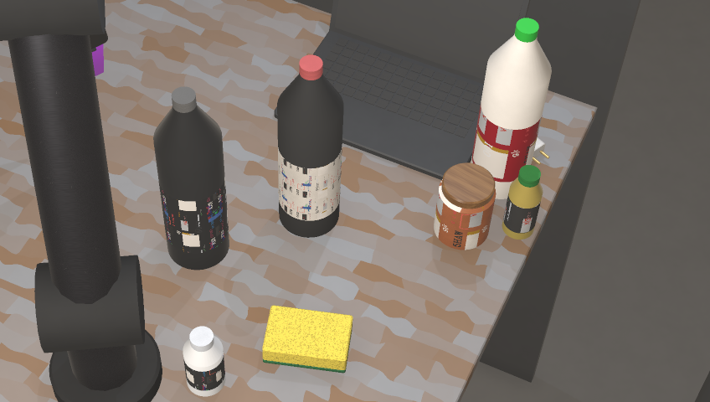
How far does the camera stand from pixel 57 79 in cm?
131.3

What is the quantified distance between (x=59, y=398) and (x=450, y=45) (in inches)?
32.21

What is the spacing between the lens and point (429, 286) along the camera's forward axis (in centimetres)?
179.0

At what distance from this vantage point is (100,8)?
128.1 cm

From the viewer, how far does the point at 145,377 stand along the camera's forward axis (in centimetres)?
164.3

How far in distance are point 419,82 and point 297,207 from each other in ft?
1.165

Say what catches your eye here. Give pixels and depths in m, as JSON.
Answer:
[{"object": "laptop", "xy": [414, 74], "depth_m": 2.028}, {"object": "bottle", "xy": [203, 362], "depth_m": 1.608}]

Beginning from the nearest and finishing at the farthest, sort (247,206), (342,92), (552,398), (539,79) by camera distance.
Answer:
(539,79), (247,206), (342,92), (552,398)

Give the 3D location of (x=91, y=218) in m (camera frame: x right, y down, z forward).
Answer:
(-0.295, 0.019, 1.428)

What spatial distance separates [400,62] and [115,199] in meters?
0.510

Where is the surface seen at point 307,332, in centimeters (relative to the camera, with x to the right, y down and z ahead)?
(-6.3, 17.5, 169.6)

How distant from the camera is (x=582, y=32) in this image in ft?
6.575

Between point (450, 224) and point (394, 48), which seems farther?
point (394, 48)

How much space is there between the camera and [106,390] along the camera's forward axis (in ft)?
5.342

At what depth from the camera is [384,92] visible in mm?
2002

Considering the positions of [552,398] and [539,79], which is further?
[552,398]

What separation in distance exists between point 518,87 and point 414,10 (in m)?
0.350

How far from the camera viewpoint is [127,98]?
1.992 meters
